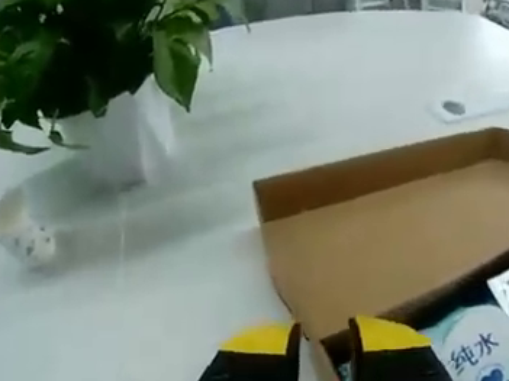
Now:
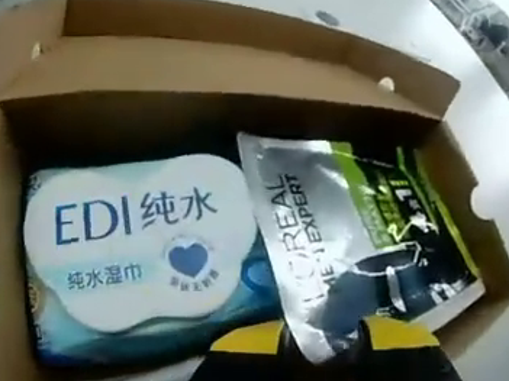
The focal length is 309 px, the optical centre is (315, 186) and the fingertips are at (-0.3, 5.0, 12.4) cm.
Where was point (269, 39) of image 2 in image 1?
[436, 164]
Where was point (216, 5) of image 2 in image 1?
[389, 153]
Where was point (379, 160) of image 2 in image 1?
out of view
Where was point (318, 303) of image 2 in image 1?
out of view
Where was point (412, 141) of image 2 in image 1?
out of view
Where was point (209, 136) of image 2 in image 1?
[468, 288]
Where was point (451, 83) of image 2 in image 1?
out of view
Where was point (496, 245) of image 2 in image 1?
out of view
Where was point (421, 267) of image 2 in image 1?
out of view
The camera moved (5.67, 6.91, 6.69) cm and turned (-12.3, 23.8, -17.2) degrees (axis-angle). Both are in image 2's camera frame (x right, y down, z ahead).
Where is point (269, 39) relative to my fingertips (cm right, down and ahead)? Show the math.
Match in image 1: (436, 164)
Lens distortion: too large to triangulate
Depth by eye ≈ 27.6 cm
Right of the camera ≈ -4.6 cm
Down from the camera ≈ -14.4 cm
From the fingertips = (right, down, depth) − fingertips = (-4.6, -14.4, 27.6) − (-0.3, 5.0, 12.4) = (-4.3, -19.4, 15.2) cm
Is that point where the fingertips would close? no
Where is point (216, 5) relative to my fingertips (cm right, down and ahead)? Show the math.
Match in image 1: (389, 153)
Lens distortion: too large to triangulate
Depth by eye ≈ 22.9 cm
Right of the camera ≈ -8.8 cm
Down from the camera ≈ -16.1 cm
From the fingertips = (right, down, depth) − fingertips = (-8.8, -16.1, 22.9) − (-0.3, 5.0, 12.4) = (-8.5, -21.1, 10.5) cm
Is that point where the fingertips would close? no
